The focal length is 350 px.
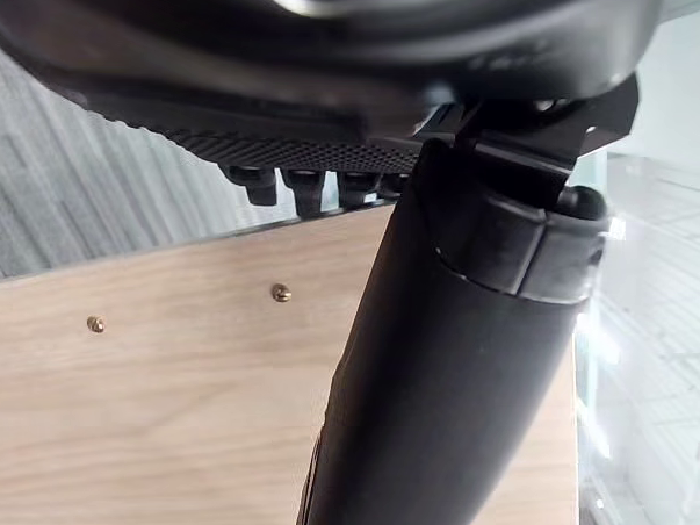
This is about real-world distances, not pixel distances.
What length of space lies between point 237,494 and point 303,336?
118 mm

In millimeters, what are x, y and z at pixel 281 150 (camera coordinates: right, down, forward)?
(-16, -26, 82)

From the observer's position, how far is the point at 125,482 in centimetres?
20.9

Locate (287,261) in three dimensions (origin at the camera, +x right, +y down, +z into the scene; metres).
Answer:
(-0.030, 0.000, 0.164)

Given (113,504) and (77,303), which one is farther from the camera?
(113,504)

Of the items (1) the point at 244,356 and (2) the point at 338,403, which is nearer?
(2) the point at 338,403

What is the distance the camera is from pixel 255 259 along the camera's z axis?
0.166m

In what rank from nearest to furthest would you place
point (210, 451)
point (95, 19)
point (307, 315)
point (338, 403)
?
point (95, 19) → point (338, 403) → point (307, 315) → point (210, 451)

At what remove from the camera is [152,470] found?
0.672ft

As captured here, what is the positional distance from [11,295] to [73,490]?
0.128 metres

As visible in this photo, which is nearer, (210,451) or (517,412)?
(517,412)

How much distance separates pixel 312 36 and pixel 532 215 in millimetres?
35

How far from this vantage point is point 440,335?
0.173 ft

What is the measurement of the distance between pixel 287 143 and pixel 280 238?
0.087 metres

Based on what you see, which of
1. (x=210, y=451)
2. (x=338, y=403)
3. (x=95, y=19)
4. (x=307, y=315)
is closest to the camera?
(x=95, y=19)

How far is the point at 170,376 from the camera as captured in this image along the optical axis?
188 millimetres

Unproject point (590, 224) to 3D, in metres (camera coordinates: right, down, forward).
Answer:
(0.034, -0.005, 0.048)

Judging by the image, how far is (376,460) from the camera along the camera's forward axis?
61mm

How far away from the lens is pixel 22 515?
227 mm

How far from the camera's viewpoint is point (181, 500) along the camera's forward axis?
213mm

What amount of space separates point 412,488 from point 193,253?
0.146 meters

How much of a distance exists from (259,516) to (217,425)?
71 mm

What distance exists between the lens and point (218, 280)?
17.1 centimetres
